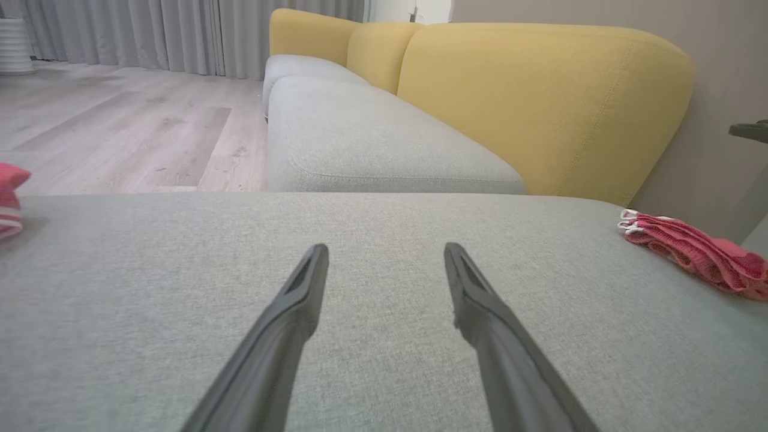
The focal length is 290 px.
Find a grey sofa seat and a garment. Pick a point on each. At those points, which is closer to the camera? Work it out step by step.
Grey sofa seat: at (361, 137), depth ≈ 63.0 cm
Garment: at (696, 252), depth ≈ 31.8 cm
Depths: 31.8 < 63.0
Answer: garment
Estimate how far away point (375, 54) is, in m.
1.79
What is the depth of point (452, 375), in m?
0.17
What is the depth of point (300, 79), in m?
1.21
